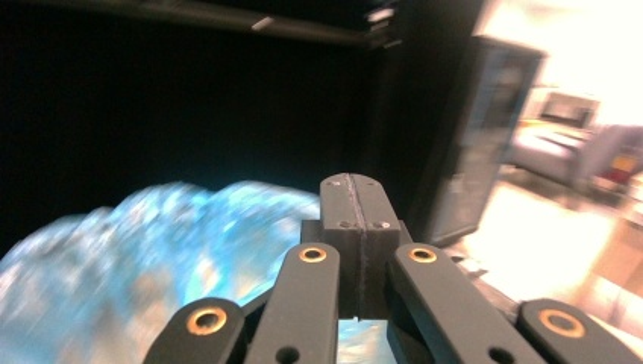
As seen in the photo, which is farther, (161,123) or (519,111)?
(519,111)

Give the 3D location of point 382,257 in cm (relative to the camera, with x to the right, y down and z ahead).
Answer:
(1.6, 2.0, 8.5)

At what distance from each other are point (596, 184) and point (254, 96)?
128.32 inches

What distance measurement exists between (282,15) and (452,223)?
133.9 centimetres

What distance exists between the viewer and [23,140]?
0.88 m

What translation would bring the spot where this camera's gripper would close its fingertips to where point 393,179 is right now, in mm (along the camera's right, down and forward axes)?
(347, -16, 1501)

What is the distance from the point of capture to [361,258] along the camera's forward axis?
8.6cm

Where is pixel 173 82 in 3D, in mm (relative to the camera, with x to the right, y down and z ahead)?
(-470, -317, 1050)

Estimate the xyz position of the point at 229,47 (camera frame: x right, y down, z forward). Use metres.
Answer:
(-0.308, -0.454, 1.113)

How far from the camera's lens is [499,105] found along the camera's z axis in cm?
155.7

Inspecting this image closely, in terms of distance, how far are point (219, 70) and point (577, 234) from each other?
255.1 centimetres

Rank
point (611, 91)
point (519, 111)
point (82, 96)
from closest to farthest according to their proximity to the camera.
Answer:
point (82, 96) → point (519, 111) → point (611, 91)

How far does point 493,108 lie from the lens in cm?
153.9

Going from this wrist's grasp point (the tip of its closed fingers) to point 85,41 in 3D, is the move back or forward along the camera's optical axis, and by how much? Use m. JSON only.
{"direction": "forward", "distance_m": 0.767}

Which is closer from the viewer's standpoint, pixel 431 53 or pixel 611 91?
pixel 431 53

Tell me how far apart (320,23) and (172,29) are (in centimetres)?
57.5

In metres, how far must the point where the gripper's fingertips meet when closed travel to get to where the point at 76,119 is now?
1.10

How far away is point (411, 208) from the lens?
61.55 inches

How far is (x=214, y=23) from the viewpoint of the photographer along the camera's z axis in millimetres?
1035

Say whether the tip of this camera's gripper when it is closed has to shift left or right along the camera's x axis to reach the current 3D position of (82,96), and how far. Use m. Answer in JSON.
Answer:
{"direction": "left", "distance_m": 0.681}

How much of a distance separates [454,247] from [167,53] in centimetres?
173.3

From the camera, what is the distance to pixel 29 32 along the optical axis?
810 mm

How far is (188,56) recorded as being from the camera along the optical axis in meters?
1.05

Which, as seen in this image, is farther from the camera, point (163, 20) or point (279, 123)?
point (279, 123)

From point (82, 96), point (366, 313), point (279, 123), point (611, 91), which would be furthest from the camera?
point (611, 91)

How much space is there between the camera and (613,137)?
2.72m

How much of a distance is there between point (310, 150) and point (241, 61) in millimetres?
509
